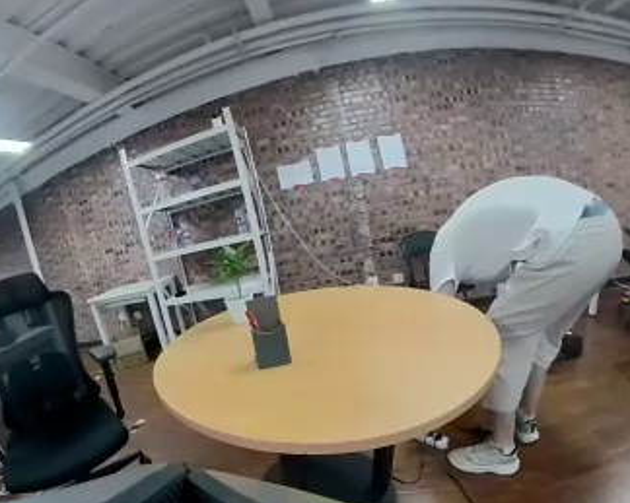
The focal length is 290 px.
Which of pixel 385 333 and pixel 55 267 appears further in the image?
pixel 55 267

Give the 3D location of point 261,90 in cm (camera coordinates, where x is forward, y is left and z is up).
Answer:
(263.6, 38.8, 147.4)

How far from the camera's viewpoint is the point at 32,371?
30.20 inches

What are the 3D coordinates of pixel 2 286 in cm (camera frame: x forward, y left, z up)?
(77.4, 128.1, -7.4)

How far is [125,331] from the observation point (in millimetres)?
2526

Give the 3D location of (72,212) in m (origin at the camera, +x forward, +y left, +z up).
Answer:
(2.675, 2.687, 0.613)

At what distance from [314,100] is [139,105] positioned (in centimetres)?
168.9

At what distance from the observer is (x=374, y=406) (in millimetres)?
481

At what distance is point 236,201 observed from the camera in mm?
2710

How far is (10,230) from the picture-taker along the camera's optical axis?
259.9 centimetres

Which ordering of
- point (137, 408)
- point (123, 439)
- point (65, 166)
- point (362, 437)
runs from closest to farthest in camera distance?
point (362, 437) → point (123, 439) → point (137, 408) → point (65, 166)

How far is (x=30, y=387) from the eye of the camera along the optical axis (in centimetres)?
73.6

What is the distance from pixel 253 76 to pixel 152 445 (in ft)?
9.985

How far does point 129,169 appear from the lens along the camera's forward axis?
2105 millimetres

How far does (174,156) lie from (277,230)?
111.0 cm

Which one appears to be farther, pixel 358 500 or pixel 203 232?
pixel 203 232

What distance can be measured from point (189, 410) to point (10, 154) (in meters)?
3.695

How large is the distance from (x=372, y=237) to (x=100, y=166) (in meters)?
2.864

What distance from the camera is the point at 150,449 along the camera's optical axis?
1146 millimetres

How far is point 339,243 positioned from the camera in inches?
109.32

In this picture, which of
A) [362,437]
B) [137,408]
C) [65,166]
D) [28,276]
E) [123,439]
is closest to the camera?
[362,437]

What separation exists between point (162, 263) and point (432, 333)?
269.0cm

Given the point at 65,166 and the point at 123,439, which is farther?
the point at 65,166
